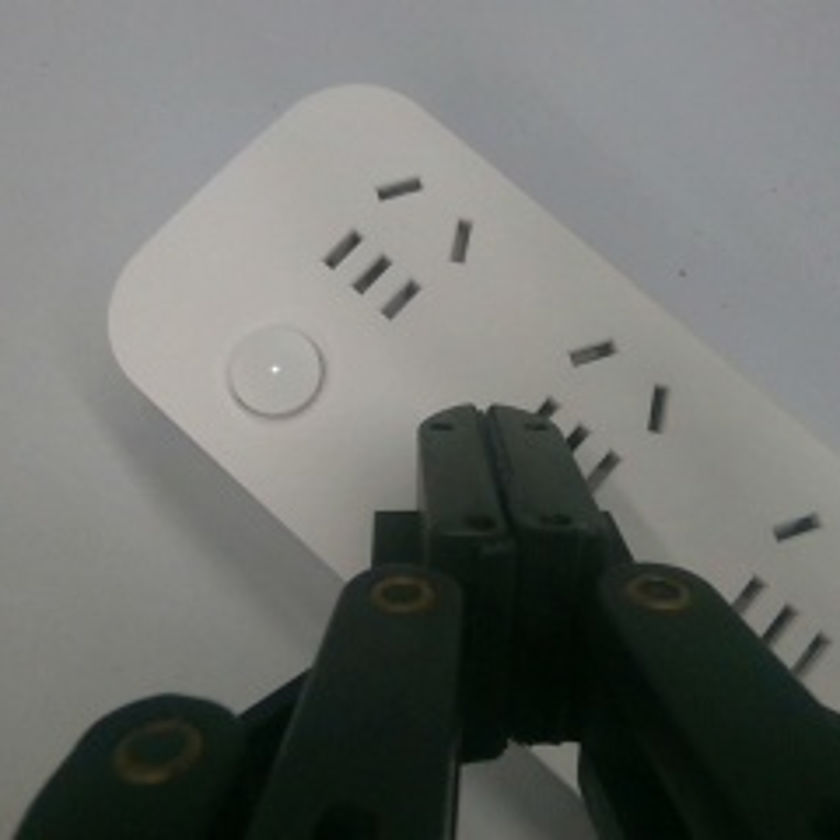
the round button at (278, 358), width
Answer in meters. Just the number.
0.014
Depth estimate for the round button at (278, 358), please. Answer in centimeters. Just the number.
11.8
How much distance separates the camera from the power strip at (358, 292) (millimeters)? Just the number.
122
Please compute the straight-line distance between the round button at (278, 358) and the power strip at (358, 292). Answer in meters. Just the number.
0.017
